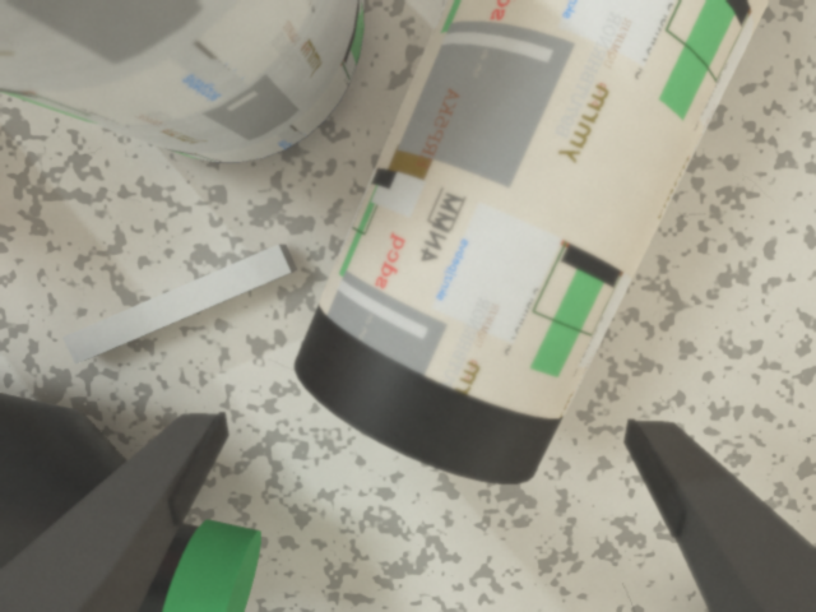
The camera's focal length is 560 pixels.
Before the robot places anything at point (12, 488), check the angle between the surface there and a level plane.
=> 63 deg
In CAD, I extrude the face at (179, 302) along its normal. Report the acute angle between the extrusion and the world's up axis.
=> 0 deg
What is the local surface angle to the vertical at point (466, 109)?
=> 54 deg
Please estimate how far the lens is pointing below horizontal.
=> 83 deg
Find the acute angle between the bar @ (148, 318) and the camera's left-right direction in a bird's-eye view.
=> 23 deg
